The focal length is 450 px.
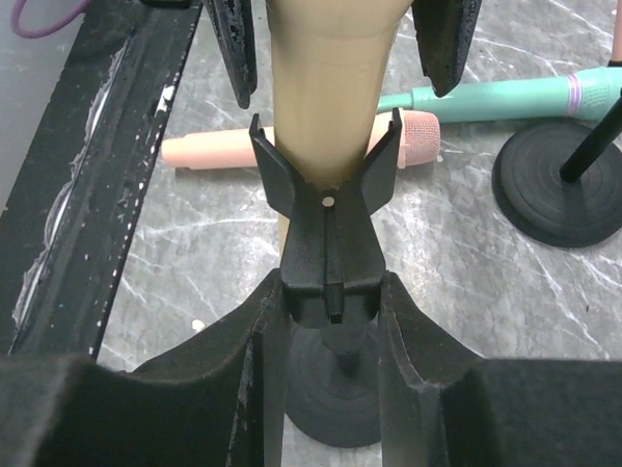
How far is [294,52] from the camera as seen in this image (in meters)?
0.111

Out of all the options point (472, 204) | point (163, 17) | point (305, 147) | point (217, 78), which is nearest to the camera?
point (305, 147)

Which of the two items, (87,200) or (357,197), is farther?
(87,200)

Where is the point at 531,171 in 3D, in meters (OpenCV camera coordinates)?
(0.182, -0.052, 0.356)

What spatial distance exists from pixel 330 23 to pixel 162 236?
32.3cm

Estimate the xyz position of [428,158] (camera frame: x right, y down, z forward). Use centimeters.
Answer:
(9.7, -6.2, 36.4)

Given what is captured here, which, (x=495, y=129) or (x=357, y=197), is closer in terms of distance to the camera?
(x=357, y=197)

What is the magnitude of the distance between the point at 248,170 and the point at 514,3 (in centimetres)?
32.6

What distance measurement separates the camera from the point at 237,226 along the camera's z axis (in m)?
0.388

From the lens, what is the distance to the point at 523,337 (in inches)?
12.79

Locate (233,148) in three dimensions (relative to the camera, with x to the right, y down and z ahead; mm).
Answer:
(-64, -71, 382)

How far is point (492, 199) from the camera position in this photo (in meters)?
0.369

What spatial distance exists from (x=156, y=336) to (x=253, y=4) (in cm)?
34.8

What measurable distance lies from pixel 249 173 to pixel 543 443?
1.275 feet

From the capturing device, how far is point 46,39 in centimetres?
48.9

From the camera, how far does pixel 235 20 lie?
99mm

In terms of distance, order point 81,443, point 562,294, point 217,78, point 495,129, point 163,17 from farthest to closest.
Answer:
point 163,17 → point 217,78 → point 495,129 → point 562,294 → point 81,443

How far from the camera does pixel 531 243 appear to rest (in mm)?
351

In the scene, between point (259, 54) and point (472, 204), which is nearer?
point (472, 204)

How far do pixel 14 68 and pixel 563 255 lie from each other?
1.804ft

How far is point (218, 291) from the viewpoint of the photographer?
1.206 feet

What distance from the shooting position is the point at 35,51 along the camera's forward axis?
19.04 inches

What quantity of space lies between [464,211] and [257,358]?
318 mm
